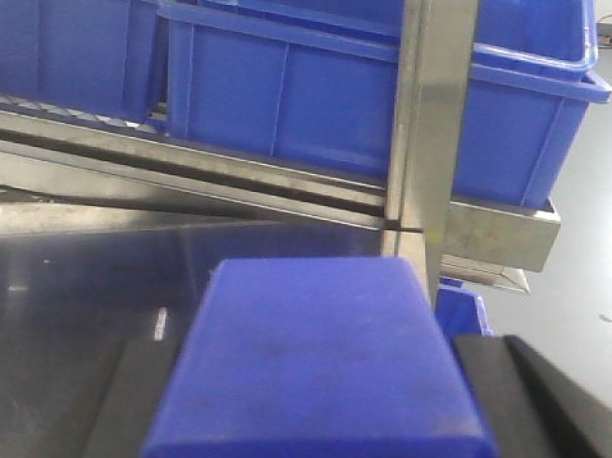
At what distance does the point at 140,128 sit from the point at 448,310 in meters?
0.733

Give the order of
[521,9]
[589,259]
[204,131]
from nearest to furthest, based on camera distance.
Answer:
[204,131], [521,9], [589,259]

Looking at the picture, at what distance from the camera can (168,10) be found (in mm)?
646

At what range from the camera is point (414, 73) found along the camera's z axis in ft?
1.922

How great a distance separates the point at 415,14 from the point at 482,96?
14.0 centimetres

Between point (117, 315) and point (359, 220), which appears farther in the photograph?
point (359, 220)

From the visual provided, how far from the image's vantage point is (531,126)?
668 millimetres

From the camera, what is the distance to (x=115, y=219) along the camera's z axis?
26.25 inches

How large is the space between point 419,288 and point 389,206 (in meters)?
0.547

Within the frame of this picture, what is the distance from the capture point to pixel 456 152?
2.010ft

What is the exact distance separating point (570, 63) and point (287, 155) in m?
0.321

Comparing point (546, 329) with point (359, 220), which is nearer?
point (359, 220)

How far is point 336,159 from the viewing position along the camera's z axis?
0.710 meters

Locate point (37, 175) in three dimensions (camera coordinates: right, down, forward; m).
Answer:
(-0.291, -0.058, 0.693)

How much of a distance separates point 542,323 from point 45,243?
1.406 meters

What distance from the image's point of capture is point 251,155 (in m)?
0.708

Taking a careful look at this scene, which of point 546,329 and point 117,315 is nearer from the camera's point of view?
point 117,315

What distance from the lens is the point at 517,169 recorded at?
0.692m

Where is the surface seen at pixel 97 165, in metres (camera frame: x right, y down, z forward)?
(-0.227, -0.070, 0.694)

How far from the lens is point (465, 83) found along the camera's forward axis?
58.1cm

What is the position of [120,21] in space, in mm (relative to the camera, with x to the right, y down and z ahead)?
(-209, -236, 715)

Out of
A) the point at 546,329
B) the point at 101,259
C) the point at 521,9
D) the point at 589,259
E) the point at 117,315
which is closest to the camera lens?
the point at 117,315

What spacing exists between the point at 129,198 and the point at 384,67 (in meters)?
0.311
